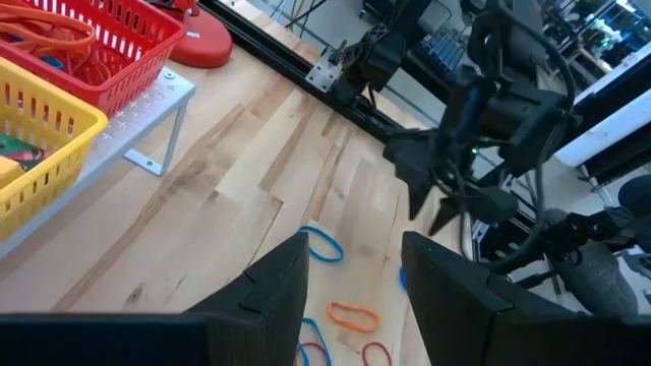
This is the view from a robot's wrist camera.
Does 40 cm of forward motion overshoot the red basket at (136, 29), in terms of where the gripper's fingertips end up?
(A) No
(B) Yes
(B)
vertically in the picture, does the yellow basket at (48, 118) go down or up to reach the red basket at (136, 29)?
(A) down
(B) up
(B)
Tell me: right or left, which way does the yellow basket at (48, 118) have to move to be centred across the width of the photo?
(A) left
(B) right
(B)
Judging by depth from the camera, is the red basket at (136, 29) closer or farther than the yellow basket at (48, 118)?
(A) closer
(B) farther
(B)
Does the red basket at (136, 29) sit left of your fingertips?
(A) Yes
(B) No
(A)
